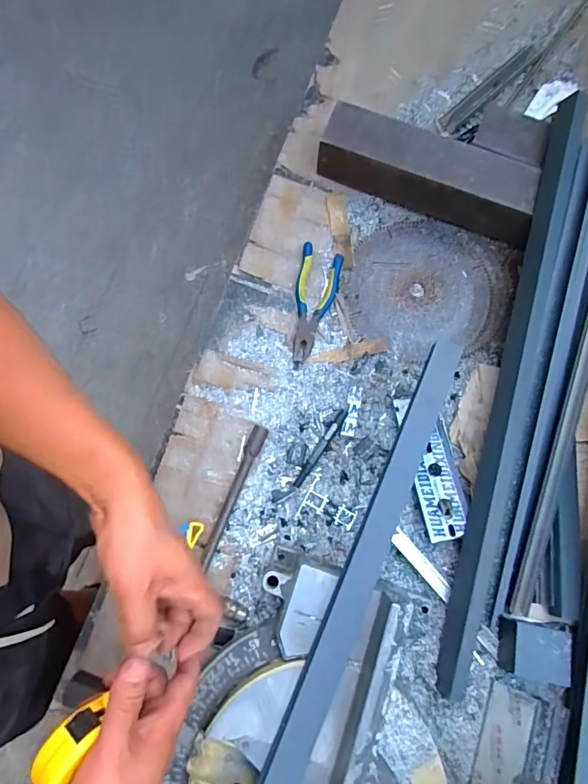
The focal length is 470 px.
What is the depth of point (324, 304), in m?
0.725
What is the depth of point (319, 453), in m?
0.671
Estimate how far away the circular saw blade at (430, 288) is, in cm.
76.6
